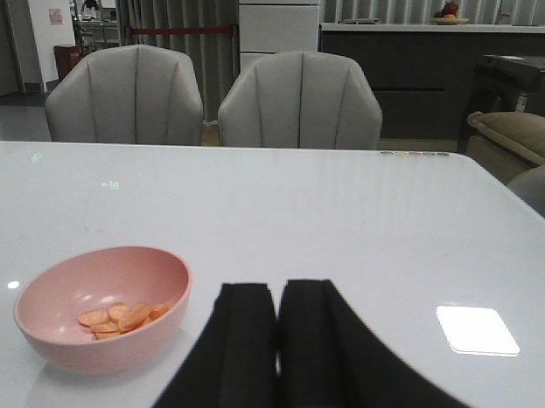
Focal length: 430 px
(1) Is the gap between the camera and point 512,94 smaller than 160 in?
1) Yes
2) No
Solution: 1) Yes
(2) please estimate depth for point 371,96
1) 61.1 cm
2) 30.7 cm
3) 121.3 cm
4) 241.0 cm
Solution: 3) 121.3 cm
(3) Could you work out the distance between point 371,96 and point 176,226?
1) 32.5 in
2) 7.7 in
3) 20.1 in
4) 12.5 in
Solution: 1) 32.5 in
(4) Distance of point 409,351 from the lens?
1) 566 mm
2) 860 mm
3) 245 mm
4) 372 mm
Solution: 4) 372 mm
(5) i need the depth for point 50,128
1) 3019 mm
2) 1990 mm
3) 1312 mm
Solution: 3) 1312 mm
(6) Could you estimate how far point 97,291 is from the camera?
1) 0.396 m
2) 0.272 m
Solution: 1) 0.396 m
